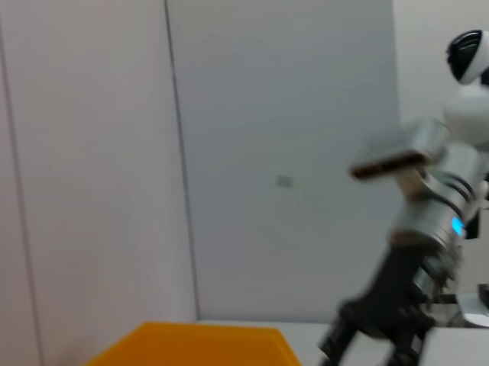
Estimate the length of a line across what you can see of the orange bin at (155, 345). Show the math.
Physical size: about 19.6 cm
Opposite edges: (115, 344), (287, 344)
Apparent size = 287 - 115 = 172 px
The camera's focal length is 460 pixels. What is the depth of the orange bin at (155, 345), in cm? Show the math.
Depth = focal length * physical size / apparent size = 460 * 19.6 / 172 = 52.4 cm
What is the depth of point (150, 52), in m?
0.816
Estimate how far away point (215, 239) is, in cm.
89.3
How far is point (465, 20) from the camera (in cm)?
203.3
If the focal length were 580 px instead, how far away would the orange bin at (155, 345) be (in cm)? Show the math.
Depth = focal length * physical size / apparent size = 580 * 19.6 / 172 = 66.1 cm
